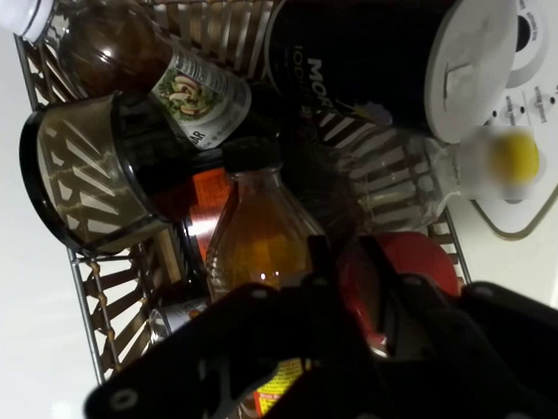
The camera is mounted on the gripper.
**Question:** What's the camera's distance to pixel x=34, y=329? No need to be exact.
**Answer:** Roughly 29 centimeters from the viewpoint.

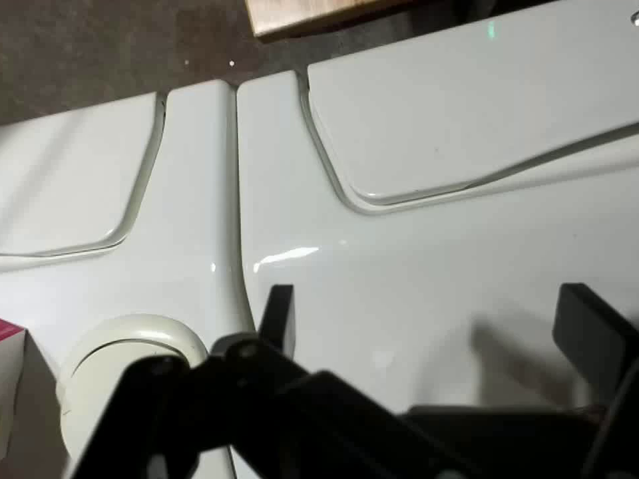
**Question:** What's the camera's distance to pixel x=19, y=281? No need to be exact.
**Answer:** Roughly 40 centimeters from the viewpoint.

